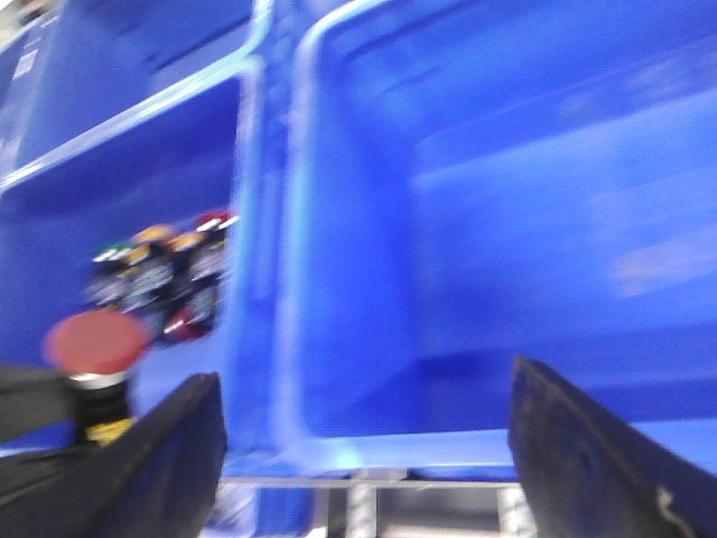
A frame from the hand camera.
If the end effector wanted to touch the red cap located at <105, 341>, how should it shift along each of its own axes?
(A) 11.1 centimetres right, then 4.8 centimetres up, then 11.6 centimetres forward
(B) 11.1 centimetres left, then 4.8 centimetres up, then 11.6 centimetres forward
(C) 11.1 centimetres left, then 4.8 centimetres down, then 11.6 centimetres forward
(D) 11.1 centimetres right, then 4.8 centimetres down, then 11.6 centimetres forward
(C)
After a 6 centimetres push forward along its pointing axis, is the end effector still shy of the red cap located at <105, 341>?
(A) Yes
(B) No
(A)
